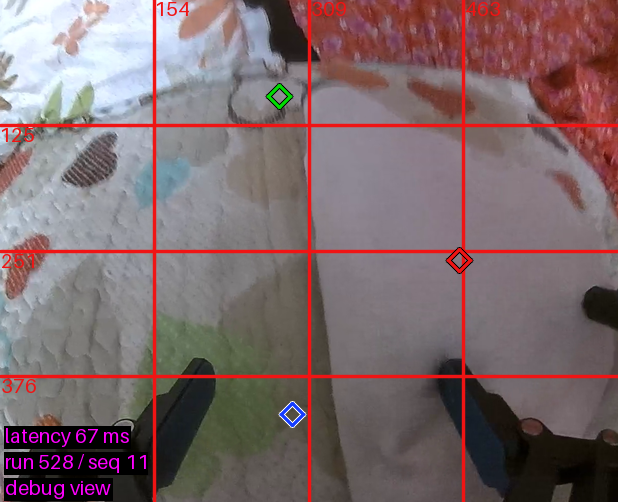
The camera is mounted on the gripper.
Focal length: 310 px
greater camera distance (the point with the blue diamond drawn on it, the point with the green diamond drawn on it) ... the point with the green diamond drawn on it
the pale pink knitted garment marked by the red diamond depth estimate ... 14.5 centimeters
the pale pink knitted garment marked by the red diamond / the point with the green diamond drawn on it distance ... 25.3 centimeters
